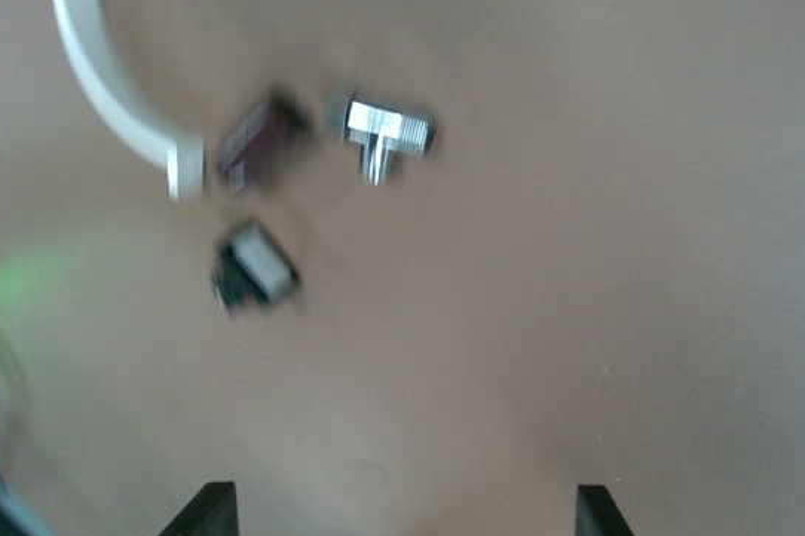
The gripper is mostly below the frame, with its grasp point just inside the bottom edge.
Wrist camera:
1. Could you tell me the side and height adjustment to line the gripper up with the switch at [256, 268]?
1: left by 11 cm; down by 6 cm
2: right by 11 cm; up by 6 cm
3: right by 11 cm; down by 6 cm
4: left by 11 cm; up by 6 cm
4
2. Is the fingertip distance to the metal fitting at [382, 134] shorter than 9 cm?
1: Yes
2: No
2
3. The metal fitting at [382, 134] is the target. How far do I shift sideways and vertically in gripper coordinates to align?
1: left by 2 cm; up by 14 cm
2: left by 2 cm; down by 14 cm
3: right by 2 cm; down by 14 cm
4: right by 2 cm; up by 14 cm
1
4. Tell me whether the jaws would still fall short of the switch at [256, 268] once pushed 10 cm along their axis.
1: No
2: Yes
2
